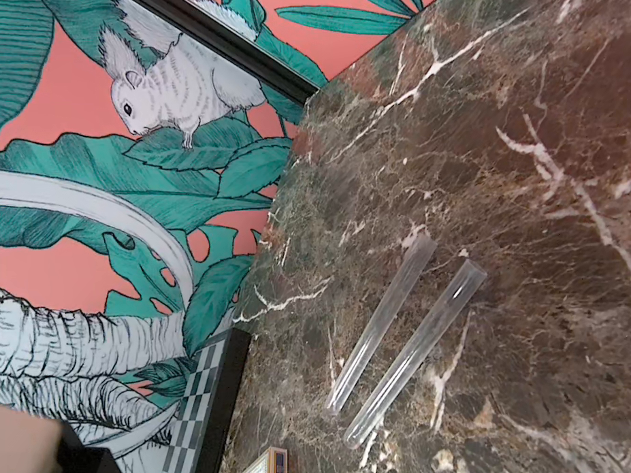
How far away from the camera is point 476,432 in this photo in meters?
0.229

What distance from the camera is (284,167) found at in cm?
72.2

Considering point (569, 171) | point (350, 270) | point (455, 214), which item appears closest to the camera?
point (569, 171)

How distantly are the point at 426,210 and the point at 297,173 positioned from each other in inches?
12.91

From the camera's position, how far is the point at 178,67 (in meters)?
0.718

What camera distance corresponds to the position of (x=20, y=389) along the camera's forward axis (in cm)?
60.7

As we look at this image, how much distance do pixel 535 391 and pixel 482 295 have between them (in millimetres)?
67

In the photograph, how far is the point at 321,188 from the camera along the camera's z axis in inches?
21.87

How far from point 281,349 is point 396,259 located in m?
0.191

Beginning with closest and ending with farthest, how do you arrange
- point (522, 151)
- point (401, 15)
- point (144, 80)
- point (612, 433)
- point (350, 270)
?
point (612, 433)
point (522, 151)
point (350, 270)
point (401, 15)
point (144, 80)

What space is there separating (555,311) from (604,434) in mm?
59

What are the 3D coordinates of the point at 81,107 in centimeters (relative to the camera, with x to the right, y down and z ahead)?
(-31.1, -15.7, 65.9)

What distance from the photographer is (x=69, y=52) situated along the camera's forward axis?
65.7 centimetres

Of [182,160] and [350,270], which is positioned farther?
[182,160]

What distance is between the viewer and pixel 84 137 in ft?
2.157

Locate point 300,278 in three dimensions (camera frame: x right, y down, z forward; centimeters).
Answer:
(-1.5, 4.7, 51.6)

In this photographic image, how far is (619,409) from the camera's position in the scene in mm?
174

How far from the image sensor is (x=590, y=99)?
0.824ft

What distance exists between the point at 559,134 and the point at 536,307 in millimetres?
99

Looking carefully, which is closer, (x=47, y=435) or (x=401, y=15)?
(x=47, y=435)

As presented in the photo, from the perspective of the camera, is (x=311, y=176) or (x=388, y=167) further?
(x=311, y=176)

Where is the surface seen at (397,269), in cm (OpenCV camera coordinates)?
(6.6, 2.6, 35.4)

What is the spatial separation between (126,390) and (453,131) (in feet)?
1.843
